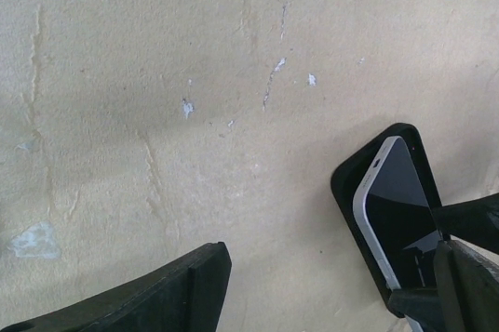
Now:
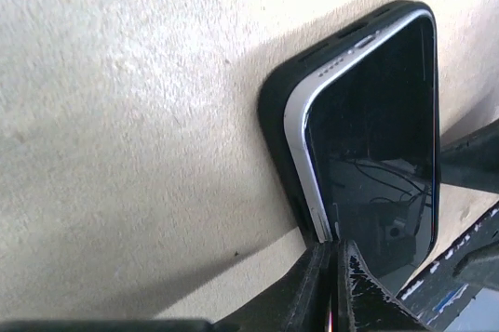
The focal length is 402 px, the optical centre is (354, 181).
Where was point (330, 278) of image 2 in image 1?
on the gripper
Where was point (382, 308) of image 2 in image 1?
on the gripper
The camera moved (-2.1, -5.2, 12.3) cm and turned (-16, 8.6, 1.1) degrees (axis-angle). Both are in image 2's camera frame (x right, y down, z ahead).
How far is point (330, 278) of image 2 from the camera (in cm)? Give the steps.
Match in image 1: it moves with the camera, so can't triangulate
Depth ≈ 12.2 cm
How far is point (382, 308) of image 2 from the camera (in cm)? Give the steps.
Match in image 1: it moves with the camera, so can't triangulate
Depth ≈ 8.4 cm
